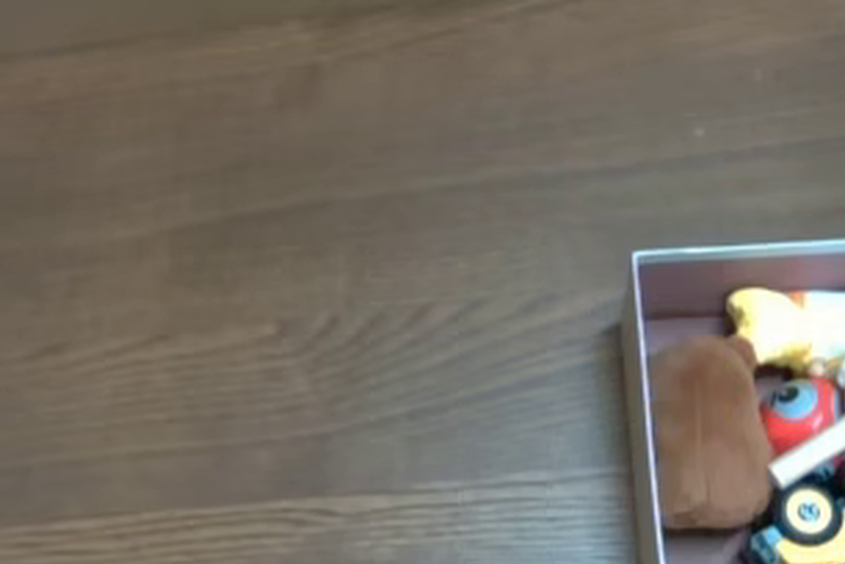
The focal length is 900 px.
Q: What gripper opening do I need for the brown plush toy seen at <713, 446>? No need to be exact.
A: 6 cm
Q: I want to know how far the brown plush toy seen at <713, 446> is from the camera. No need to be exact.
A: 46 cm
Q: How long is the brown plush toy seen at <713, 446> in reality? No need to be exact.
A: 10 cm
